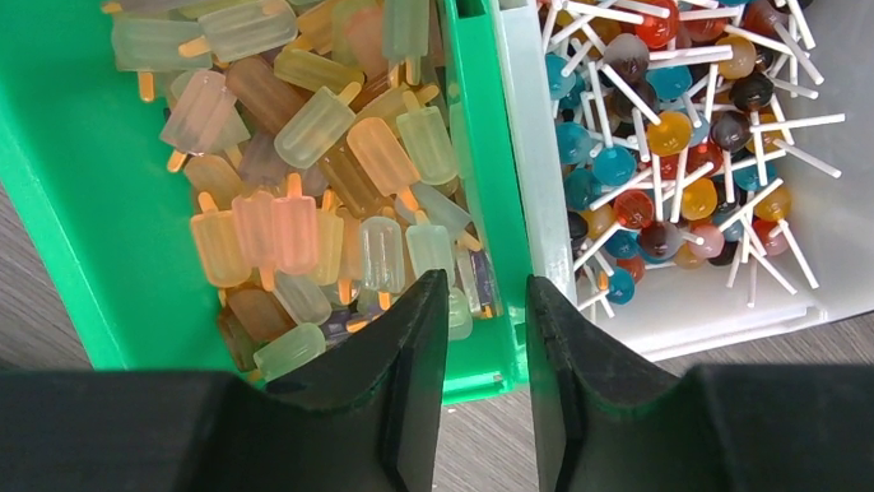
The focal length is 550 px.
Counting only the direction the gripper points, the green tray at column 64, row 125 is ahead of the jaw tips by 2.4 cm.
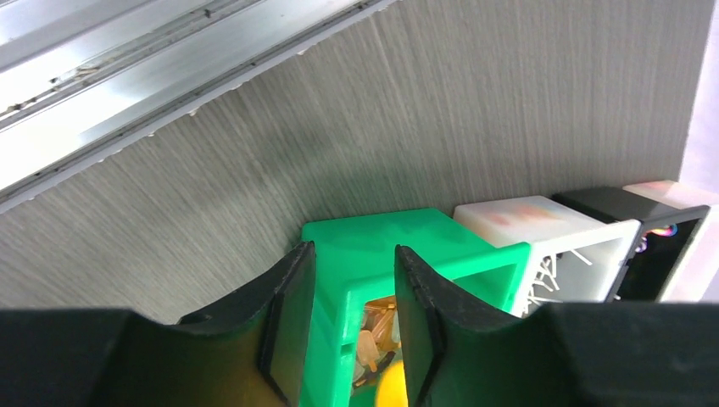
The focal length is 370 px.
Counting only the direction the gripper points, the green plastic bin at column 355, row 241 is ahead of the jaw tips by 3.1 cm.
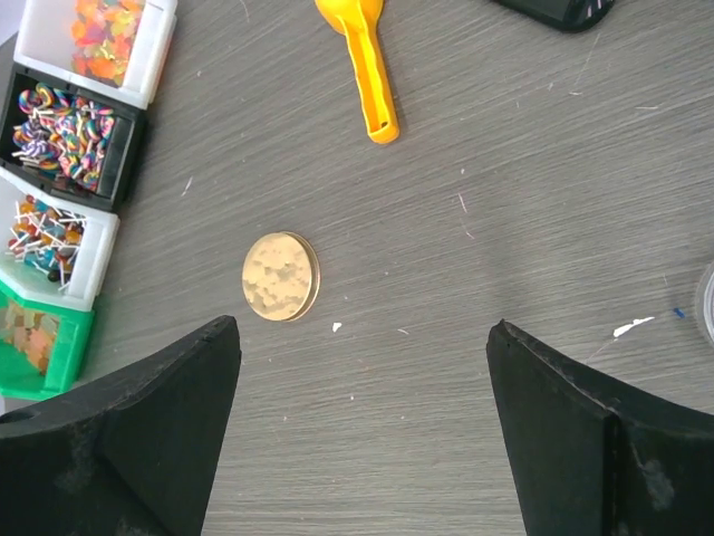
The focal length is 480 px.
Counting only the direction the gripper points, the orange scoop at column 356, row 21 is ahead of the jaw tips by 33.6 cm.
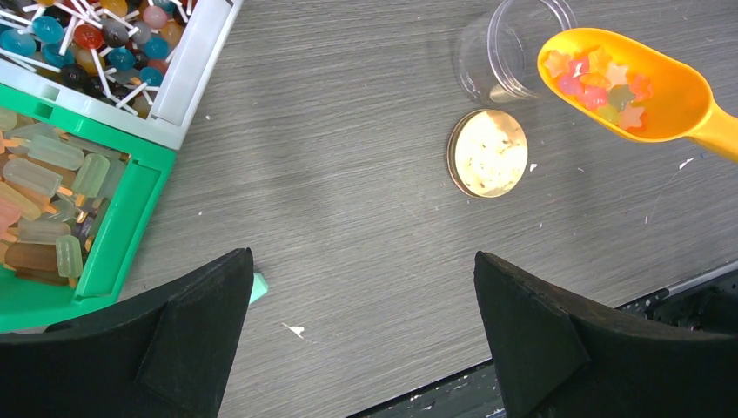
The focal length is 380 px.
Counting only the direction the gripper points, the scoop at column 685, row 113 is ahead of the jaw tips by 13.9 cm.
